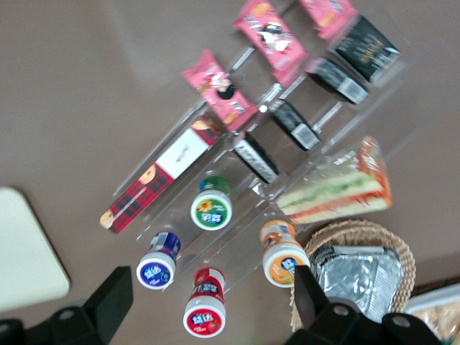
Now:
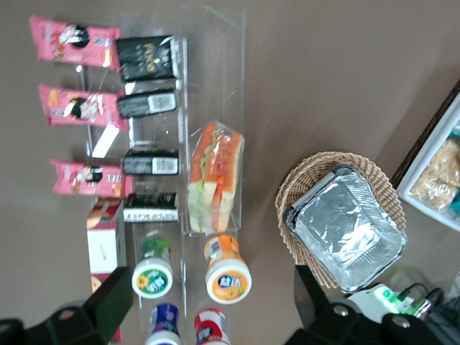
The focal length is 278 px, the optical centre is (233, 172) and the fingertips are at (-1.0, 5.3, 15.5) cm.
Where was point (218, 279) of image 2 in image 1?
[284, 257]
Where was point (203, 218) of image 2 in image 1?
[307, 201]
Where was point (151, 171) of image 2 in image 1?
[291, 130]
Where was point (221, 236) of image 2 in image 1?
[290, 225]
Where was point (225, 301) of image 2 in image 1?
[271, 279]
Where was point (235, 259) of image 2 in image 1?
[303, 252]
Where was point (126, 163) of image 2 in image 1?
[283, 108]
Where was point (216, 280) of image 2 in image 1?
[283, 257]
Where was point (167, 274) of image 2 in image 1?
[227, 217]
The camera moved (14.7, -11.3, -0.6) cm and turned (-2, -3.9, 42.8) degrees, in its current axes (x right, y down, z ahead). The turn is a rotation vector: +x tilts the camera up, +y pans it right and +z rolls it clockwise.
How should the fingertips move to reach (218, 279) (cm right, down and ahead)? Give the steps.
Match in image 1: (284, 257)
Lens distortion: small
With the camera's turn undone = (284, 257) rotated by (2, 3.9, -42.8) degrees = (343, 184)
Disparity in x = 343 - 218 = 125 px
Pixels from centre = 343 - 233 = 110 px
Depth = (focal length * move right - pixels from centre * move ahead) / disparity = (278 * 14.7 - 110 * (-0.6)) / 125 = (4086.6 - (-66)) / 125 = 4152.6 / 125 = 33.2 cm
Right of the camera = (x - centre x) * depth / focal length = (218 - 233) * 33.2 / 278 = -1.8 cm
Down from the camera = (y - centre y) * depth / focal length = (279 - 172) * 33.2 / 278 = 12.8 cm
From the fingertips = (right, down, depth) - fingertips = (-1.8, 12.8, 33.2) - (-1.0, 5.3, 15.5) = (-0.8, 7.5, 17.7) cm
Between the fingers? no
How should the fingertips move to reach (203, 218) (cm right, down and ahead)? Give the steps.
Match in image 1: (307, 201)
Lens distortion: small
With the camera's turn undone = (307, 201) rotated by (2, 3.9, -42.8) degrees = (323, 127)
Disparity in x = 323 - 203 = 120 px
Pixels from centre = 323 - 233 = 90 px
Depth = (focal length * move right - pixels from centre * move ahead) / disparity = (278 * 14.7 - 90 * (-0.6)) / 120 = (4086.6 - (-54)) / 120 = 4140.6 / 120 = 34.5 cm
Right of the camera = (x - centre x) * depth / focal length = (203 - 233) * 34.5 / 278 = -3.7 cm
Down from the camera = (y - centre y) * depth / focal length = (218 - 172) * 34.5 / 278 = 5.7 cm
From the fingertips = (right, down, depth) - fingertips = (-3.7, 5.7, 34.5) - (-1.0, 5.3, 15.5) = (-2.7, 0.4, 19.0) cm
Between the fingers? no
